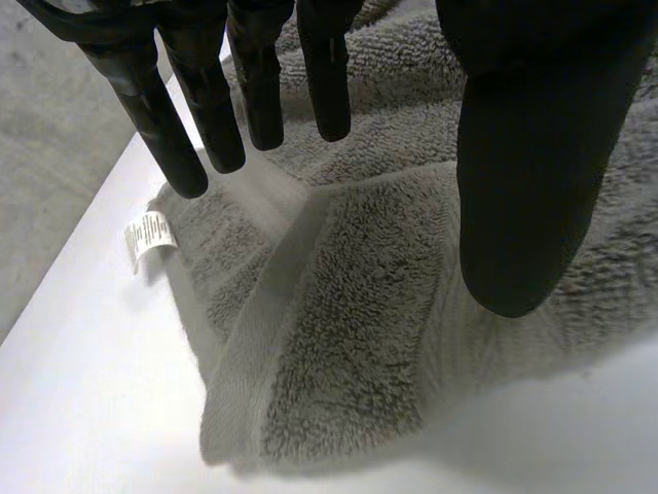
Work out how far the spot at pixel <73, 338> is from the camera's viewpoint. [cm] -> 38.6 cm
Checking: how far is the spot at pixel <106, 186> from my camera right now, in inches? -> 21.2 in
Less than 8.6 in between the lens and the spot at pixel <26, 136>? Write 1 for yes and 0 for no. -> 0
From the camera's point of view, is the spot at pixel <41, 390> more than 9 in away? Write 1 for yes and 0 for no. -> 1
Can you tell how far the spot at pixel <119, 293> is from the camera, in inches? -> 15.0 in
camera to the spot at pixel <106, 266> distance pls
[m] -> 0.424 m
